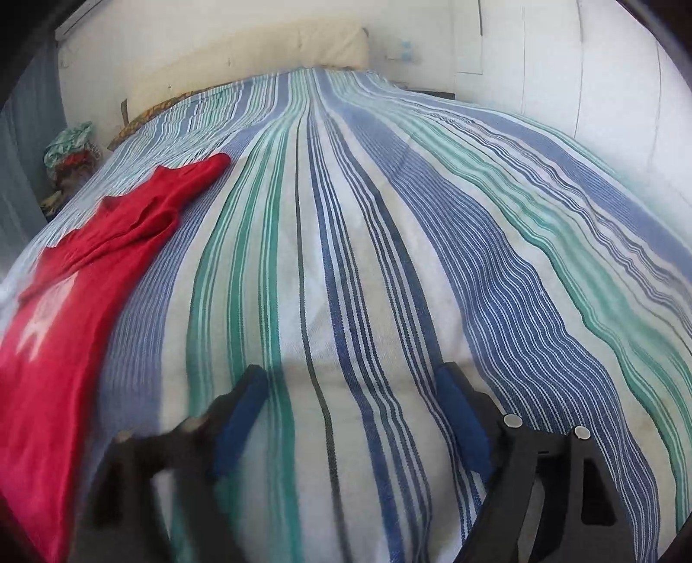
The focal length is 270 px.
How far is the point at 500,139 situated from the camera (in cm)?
25.1

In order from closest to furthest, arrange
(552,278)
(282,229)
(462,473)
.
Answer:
1. (462,473)
2. (552,278)
3. (282,229)

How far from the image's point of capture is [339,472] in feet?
0.226

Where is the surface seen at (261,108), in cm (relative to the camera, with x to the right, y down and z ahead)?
(-37.2, -80.2, 87.6)

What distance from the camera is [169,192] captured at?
236 mm

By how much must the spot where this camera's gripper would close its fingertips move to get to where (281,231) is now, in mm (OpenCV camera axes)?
(-43, -78, 29)

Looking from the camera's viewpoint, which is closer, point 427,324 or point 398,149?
point 427,324

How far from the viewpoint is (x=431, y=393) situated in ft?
0.288

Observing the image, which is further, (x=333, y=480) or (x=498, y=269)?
(x=498, y=269)

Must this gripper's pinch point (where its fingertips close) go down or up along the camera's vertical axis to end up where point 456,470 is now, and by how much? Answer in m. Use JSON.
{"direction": "down", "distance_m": 0.019}

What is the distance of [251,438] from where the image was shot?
7.7cm

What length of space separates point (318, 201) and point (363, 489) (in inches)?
6.85

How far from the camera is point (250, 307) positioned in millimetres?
117

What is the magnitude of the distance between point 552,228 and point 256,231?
0.659 ft

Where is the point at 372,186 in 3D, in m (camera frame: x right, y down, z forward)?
(0.017, -0.085, 0.190)

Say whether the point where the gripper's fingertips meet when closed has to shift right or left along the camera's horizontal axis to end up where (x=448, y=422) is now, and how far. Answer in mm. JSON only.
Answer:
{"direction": "right", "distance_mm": 33}

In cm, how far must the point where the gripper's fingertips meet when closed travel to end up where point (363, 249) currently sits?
6.3

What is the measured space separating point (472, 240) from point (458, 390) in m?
0.093

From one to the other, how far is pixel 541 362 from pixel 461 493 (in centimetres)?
6.1

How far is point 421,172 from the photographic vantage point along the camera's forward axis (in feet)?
0.670

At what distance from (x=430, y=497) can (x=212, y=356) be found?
0.323 ft

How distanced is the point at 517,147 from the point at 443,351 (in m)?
0.290

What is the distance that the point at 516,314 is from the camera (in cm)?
10.3

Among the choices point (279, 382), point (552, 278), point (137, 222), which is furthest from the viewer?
point (137, 222)

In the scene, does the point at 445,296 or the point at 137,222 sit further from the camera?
the point at 137,222

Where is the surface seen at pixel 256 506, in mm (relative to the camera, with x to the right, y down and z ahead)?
(-30, 66, 61)

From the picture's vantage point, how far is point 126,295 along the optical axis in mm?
125
